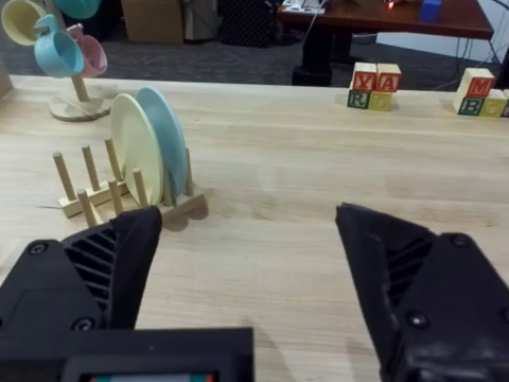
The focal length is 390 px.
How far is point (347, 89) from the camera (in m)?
0.630
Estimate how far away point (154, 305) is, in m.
0.324
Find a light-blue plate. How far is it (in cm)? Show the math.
Location: (151, 100)
Edges: (148, 87), (185, 184)
Span in the image = √((185 − 148)² + (184 − 87)²) = 104 px
Physical span ≈ 9.8 cm
Distance from the camera = focal length × physical span / span in the image = 390 × 9.8 / 104 = 36.8 cm
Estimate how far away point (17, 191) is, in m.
0.436
